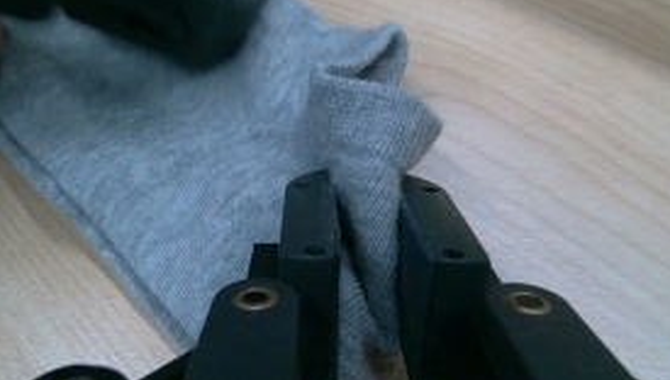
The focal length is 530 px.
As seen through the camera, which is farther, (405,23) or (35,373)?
(405,23)

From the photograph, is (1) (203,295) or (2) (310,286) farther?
(1) (203,295)

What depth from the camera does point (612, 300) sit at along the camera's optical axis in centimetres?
10.5

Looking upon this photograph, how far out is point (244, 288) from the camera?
69 mm

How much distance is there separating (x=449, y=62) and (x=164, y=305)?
0.10 meters

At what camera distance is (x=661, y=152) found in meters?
0.12

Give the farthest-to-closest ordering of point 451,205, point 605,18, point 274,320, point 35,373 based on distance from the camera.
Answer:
1. point 605,18
2. point 35,373
3. point 451,205
4. point 274,320

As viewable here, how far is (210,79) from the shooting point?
132mm

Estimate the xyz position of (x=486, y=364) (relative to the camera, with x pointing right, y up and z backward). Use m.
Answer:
(0.019, -0.022, -0.068)

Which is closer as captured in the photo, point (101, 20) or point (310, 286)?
point (310, 286)

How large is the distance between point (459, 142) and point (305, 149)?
44 mm

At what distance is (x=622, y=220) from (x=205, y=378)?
3.80 inches

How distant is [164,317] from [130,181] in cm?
3.5

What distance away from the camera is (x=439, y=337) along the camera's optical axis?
0.07 metres

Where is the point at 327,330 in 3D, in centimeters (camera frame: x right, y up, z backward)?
(-0.1, -1.9, -7.2)

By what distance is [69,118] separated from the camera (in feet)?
0.45

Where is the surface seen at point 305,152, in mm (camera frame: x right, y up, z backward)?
(-6, 7, -104)

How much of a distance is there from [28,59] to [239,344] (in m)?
0.13

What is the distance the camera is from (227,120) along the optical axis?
0.413 ft

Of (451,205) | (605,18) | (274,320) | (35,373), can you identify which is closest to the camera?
(274,320)

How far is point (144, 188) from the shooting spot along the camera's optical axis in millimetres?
117

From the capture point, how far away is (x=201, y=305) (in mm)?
98

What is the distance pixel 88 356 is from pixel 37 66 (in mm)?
84
